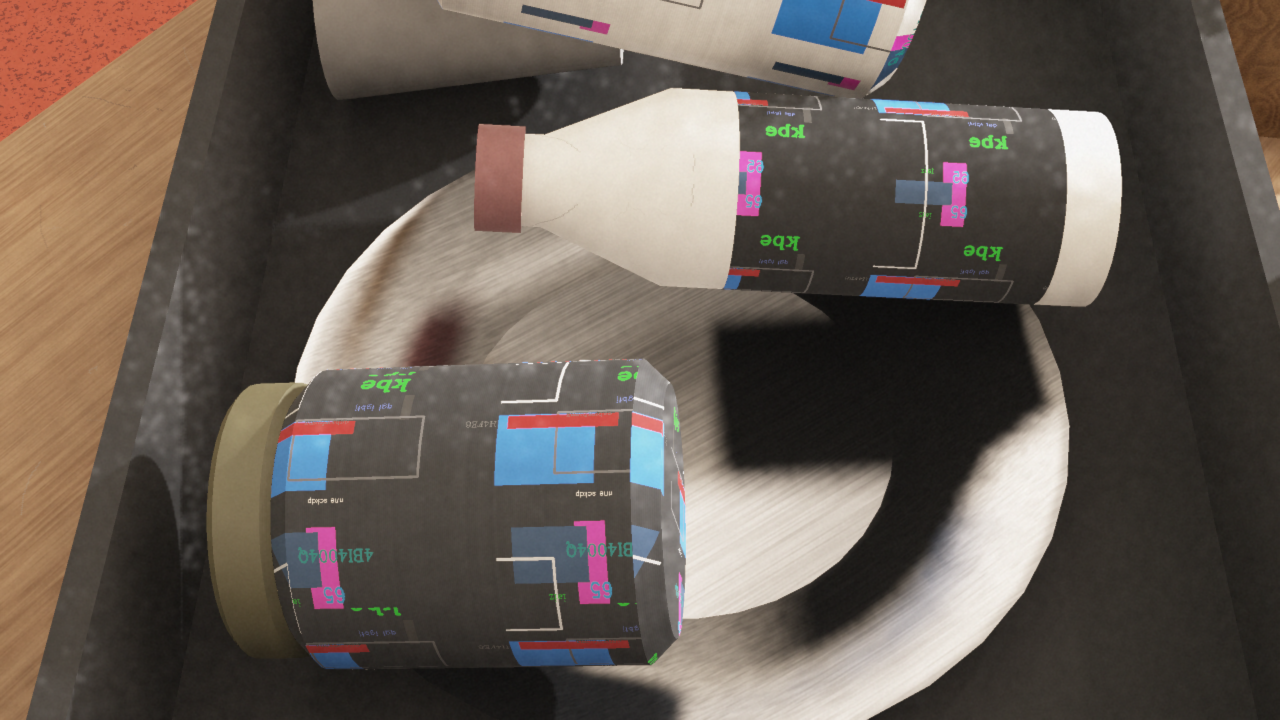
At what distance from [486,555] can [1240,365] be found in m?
0.22

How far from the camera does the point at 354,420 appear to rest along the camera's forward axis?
0.39m

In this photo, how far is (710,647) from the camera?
0.45 meters

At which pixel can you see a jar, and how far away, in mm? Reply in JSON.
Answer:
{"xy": [452, 516], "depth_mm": 375}

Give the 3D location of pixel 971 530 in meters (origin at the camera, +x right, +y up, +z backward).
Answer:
(0.090, -0.046, -0.461)

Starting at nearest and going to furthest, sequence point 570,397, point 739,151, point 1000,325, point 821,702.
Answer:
point 570,397
point 821,702
point 739,151
point 1000,325

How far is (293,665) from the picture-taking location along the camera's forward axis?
1.484 feet

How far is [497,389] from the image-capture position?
391mm

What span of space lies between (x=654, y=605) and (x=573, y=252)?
0.585ft

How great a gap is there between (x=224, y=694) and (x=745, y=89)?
273 mm

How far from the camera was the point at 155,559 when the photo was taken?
42.7cm

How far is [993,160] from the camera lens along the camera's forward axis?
0.46 metres

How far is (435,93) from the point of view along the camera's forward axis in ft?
1.93

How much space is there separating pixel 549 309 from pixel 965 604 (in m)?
0.16

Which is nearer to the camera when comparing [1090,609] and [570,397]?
[570,397]

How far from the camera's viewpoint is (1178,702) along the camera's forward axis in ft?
1.46

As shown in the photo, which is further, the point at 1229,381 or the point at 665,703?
the point at 1229,381

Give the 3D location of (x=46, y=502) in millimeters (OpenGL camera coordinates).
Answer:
(-171, -41, -488)
